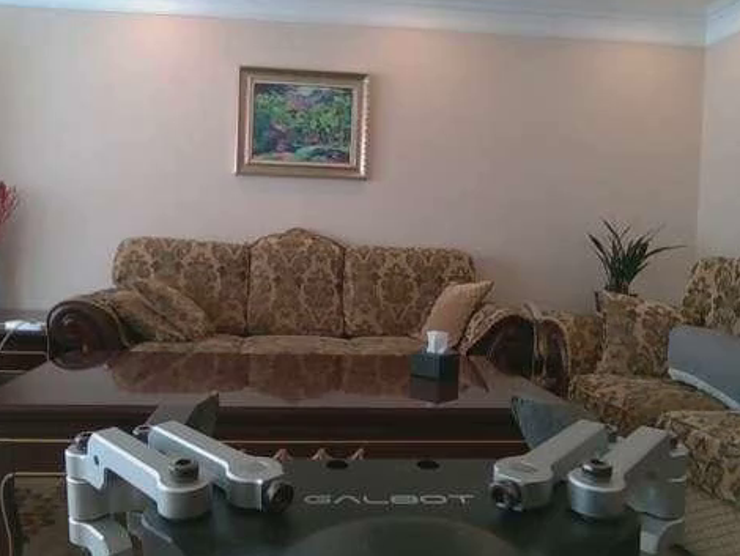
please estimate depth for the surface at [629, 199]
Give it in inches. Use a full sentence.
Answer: Looking through the camera, the surface at [629, 199] is about 155.8 inches away.
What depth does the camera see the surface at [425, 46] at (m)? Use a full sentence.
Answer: The z-distance from the camera to the surface at [425, 46] is 3.735 metres.
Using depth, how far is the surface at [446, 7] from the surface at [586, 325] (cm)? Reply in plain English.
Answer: Straight-line distance, the surface at [446, 7] to the surface at [586, 325]: 219.3 centimetres.
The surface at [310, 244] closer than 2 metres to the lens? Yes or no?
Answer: No
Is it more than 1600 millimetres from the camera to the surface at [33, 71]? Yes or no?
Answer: Yes
